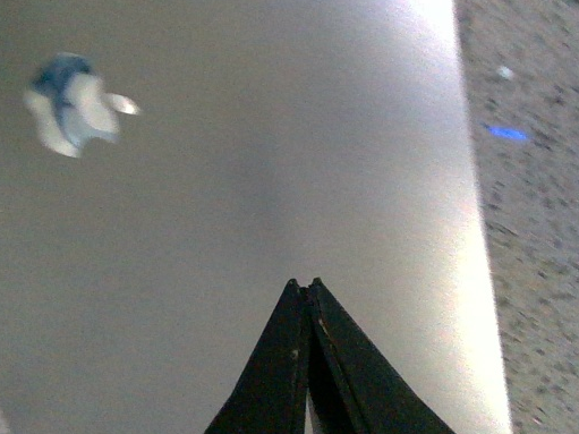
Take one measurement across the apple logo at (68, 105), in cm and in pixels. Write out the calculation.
True size ≈ 3.2 cm
Opposite edges: (35, 75), (108, 141)
Size in the image = √((108 - 35)² + (141 - 75)²) = 98 px
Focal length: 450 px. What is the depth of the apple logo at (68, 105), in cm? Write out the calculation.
Distance = focal length × true size / size in the image = 450 × 3.2 / 98 = 14.7 cm
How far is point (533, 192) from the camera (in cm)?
11.9
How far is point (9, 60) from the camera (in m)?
0.145
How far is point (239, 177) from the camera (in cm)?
13.4
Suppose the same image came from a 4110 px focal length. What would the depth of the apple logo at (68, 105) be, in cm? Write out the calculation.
Distance = focal length × true size / size in the image = 4110 × 3.2 / 98 = 134.2 cm
